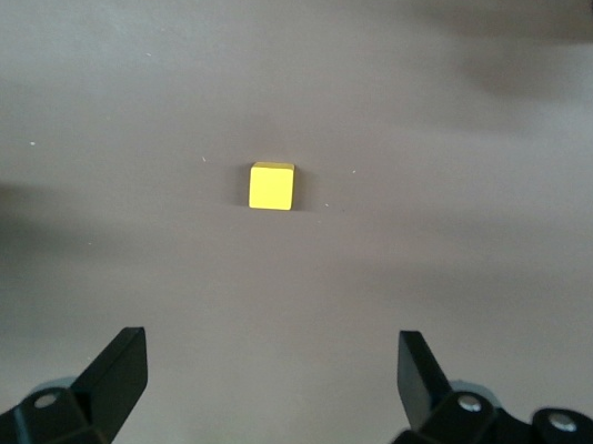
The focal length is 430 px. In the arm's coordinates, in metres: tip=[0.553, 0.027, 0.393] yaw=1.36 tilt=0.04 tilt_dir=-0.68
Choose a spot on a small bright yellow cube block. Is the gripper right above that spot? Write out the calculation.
Small bright yellow cube block: at (271, 178)
Spot straight below the gripper: (299, 184)
Offset right in the image ≈ -0.031 m
Offset up in the image ≈ 0.015 m
Image right, in the arm's axes = (cos(yaw), sin(yaw)) = (cos(1.36), sin(1.36)) = (0.209, 0.978)
Image up, in the arm's axes = (-sin(yaw), cos(yaw)) = (-0.978, 0.209)
Move = offset right × image right + offset up × image up = -0.031 × (0.209, 0.978) + 0.015 × (-0.978, 0.209) = (-0.021, -0.027) m
New position = tip + move = (0.553, 0.027) + (-0.021, -0.027) = (0.532, 0.000) m
Distance to move = √((-0.021)² + (-0.027)²) = 0.034 m
Lined up (within 0.02 m)? 0.034 ≥ 0.02, so no
